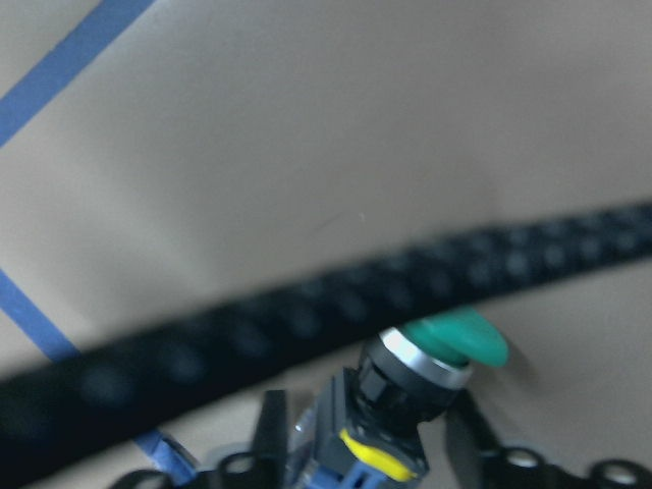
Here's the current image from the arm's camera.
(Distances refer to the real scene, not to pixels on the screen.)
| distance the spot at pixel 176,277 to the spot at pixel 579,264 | 13.2cm |
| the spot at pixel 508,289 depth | 15.6cm |
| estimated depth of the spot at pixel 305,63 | 14.1cm |
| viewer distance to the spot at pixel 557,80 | 14.2cm |
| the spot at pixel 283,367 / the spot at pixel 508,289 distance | 7.9cm |
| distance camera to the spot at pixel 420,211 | 15.0cm |
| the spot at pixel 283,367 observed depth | 16.1cm |
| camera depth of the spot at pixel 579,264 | 15.4cm |
